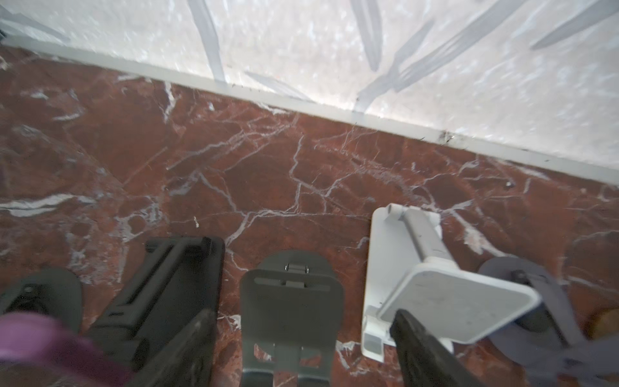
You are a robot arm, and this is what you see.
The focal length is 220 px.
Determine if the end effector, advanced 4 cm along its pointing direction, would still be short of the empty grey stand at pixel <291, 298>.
no

